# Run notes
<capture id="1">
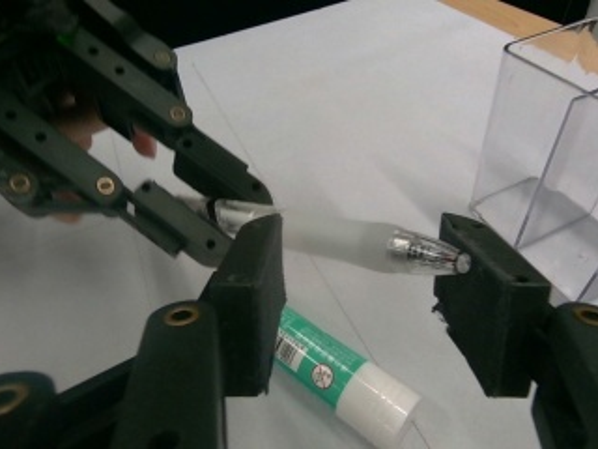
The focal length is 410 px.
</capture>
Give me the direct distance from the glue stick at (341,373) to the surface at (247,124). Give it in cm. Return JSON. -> {"estimate_cm": 23.9}
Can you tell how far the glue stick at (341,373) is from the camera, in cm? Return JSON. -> {"estimate_cm": 16.3}
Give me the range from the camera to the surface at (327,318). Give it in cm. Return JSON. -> {"estimate_cm": 21.1}
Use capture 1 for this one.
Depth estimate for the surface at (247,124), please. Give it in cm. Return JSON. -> {"estimate_cm": 34.4}
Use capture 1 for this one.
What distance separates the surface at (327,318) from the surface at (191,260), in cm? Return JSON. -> {"estimate_cm": 9.3}
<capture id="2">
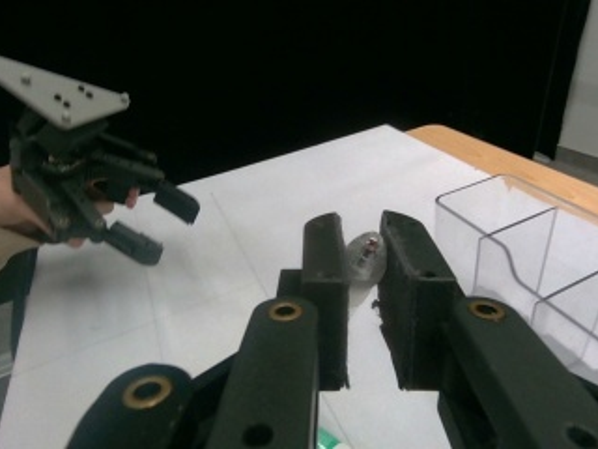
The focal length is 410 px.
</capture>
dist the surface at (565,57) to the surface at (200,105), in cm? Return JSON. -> {"estimate_cm": 147.8}
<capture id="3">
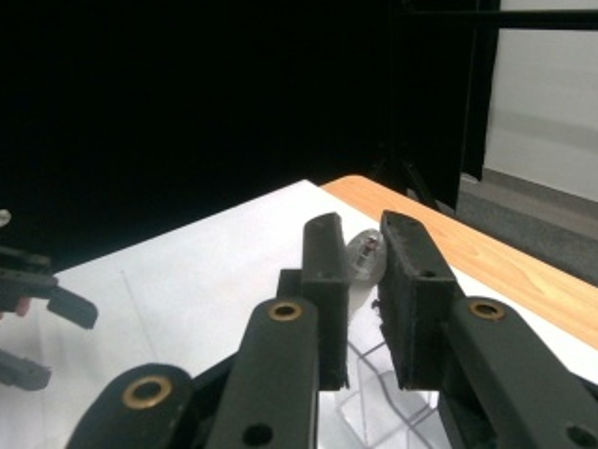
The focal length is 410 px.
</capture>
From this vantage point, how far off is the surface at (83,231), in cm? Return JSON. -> {"estimate_cm": 94.0}
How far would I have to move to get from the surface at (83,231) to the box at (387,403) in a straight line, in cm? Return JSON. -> {"estimate_cm": 90.5}
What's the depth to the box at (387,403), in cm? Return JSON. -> {"estimate_cm": 20.9}
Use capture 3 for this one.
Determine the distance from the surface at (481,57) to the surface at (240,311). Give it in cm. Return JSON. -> {"estimate_cm": 165.0}
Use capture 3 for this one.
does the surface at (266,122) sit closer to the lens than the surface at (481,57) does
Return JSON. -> {"estimate": true}
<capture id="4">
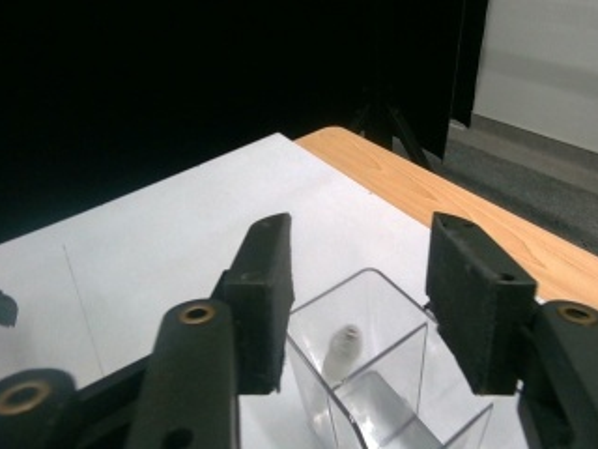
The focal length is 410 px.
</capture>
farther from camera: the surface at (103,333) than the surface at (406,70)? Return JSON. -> {"estimate": false}
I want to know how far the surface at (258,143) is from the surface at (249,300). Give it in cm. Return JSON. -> {"estimate_cm": 50.9}
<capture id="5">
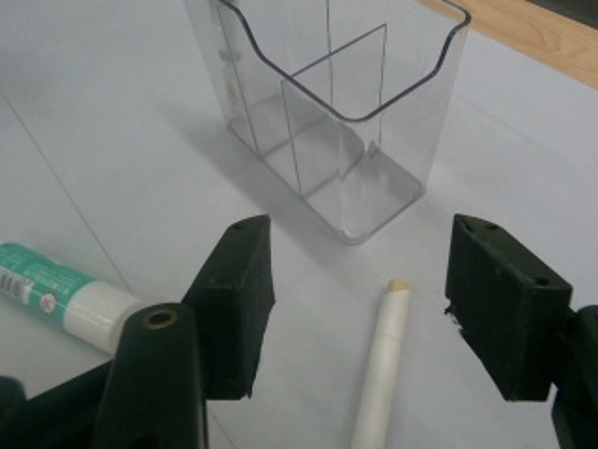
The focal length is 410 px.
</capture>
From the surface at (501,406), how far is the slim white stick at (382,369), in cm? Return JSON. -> {"estimate_cm": 5.2}
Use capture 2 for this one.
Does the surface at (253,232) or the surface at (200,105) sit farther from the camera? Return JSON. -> {"estimate": "surface at (200,105)"}
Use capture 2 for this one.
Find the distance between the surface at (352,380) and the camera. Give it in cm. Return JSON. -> {"estimate_cm": 26.9}
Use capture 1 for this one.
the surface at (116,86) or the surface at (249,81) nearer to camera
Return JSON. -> {"estimate": "surface at (116,86)"}
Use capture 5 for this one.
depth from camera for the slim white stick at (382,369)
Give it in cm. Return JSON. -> {"estimate_cm": 16.8}
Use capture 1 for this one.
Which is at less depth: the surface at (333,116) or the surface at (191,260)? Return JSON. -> {"estimate": "surface at (191,260)"}
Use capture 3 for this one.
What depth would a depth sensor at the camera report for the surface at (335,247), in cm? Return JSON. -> {"estimate_cm": 8.8}
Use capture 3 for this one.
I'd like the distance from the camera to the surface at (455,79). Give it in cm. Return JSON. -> {"estimate_cm": 120.8}
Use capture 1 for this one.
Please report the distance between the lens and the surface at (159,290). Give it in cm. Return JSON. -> {"estimate_cm": 23.8}
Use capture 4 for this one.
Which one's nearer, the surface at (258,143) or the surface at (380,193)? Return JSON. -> {"estimate": "surface at (380,193)"}
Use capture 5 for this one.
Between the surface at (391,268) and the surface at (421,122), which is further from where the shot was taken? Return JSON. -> {"estimate": "surface at (391,268)"}
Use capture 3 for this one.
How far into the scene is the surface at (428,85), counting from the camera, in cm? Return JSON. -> {"estimate_cm": 130.2}
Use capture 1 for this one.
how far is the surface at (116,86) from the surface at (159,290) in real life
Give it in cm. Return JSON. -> {"estimate_cm": 13.0}
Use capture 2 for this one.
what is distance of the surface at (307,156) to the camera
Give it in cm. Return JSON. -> {"estimate_cm": 58.1}
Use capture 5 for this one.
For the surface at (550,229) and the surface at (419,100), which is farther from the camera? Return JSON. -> {"estimate": "surface at (550,229)"}
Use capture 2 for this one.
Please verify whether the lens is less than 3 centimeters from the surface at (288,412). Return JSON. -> {"estimate": false}
